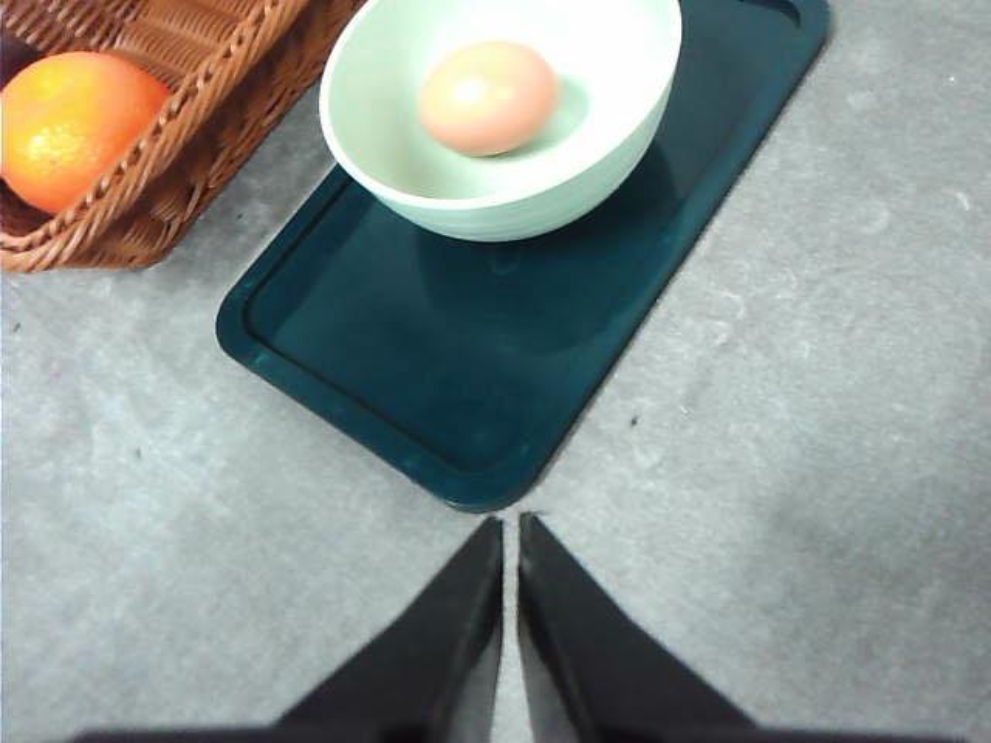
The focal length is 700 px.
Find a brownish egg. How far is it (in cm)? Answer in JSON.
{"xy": [486, 98], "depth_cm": 27.3}
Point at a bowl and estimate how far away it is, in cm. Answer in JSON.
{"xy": [497, 140], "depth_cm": 27.9}
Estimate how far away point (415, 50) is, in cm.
29.5
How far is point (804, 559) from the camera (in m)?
0.220
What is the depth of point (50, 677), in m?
0.262
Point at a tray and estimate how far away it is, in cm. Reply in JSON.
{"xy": [465, 355], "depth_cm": 27.3}
